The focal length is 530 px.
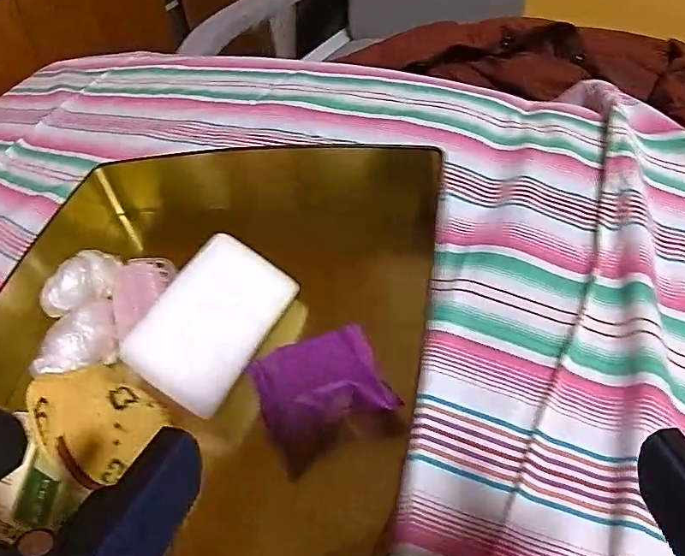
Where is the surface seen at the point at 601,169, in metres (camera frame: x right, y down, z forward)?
(0.186, -0.080, 0.344)

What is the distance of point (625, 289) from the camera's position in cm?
26.2

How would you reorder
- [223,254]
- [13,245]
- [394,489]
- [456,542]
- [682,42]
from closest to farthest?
1. [456,542]
2. [394,489]
3. [223,254]
4. [13,245]
5. [682,42]

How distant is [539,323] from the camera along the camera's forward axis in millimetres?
268

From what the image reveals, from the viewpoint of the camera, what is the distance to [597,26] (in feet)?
2.474

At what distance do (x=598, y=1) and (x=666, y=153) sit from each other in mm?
561

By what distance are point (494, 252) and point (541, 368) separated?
0.084 metres

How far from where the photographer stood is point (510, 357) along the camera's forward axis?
25.7 cm

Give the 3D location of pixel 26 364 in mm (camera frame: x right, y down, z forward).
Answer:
(-221, 59, 316)

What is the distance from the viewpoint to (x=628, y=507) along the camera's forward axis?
0.619 ft

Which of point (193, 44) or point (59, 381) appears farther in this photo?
point (193, 44)

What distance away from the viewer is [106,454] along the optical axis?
20.9 centimetres

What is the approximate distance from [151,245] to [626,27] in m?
0.811

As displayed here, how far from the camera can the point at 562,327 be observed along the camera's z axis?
0.264m

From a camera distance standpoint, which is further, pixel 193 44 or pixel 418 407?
pixel 193 44

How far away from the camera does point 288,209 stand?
36.6 centimetres

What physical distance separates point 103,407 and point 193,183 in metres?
0.199

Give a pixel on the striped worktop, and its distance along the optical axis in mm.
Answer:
[548,328], 266 mm
